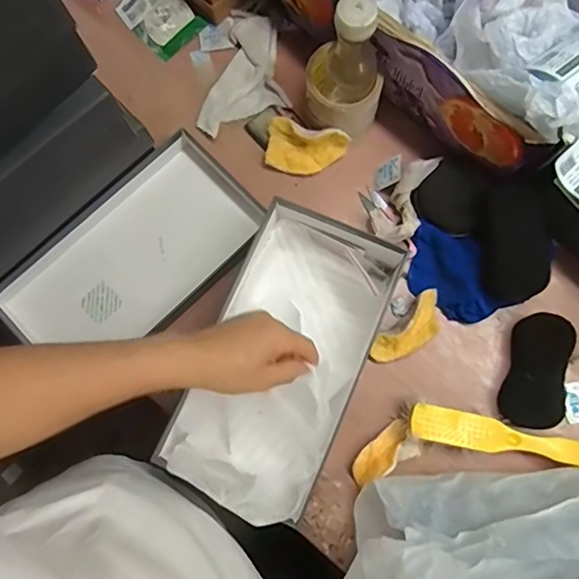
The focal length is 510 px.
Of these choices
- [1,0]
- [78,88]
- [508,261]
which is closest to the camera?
[1,0]

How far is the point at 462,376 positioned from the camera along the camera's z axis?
23.20 inches

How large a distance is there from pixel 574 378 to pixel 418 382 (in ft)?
0.586

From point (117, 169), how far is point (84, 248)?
4.47 inches

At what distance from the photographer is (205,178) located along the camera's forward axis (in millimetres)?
636

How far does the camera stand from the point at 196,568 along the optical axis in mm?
370

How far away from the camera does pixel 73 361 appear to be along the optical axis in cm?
38.1

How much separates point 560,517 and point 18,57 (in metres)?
0.609

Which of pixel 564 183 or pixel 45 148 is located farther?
pixel 564 183

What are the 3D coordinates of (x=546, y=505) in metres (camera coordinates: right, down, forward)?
(0.254, 0.213, 0.497)

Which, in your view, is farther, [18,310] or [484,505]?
[18,310]

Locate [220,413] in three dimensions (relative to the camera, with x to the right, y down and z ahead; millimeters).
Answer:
(-70, 127, 524)

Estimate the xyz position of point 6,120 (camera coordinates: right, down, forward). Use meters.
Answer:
(-0.232, -0.139, 0.424)

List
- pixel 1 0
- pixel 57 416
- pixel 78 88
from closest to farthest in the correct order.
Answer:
pixel 1 0 < pixel 57 416 < pixel 78 88

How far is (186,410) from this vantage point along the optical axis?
1.705ft

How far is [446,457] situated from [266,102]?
0.484 metres

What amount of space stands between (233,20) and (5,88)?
38.0 cm

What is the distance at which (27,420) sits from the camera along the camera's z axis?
0.369 m

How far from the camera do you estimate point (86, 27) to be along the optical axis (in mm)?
676

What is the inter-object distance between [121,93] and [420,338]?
1.552 feet

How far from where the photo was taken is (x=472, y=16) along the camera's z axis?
0.499 m

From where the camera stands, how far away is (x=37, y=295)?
2.034 ft
